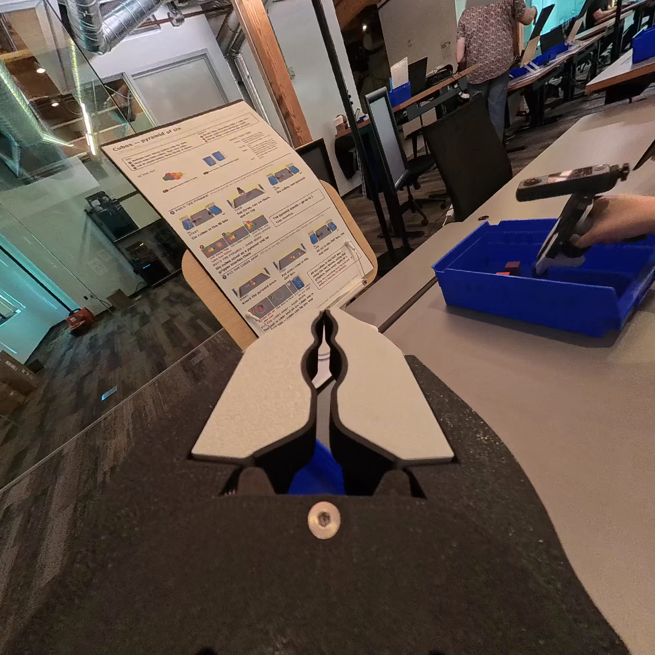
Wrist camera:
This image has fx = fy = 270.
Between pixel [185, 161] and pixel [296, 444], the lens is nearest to pixel [296, 444].
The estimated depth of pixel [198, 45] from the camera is 3.15 m.
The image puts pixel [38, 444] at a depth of 2.49 m.
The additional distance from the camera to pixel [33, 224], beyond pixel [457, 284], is 4.43 m.
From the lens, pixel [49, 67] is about 2.12 m away.
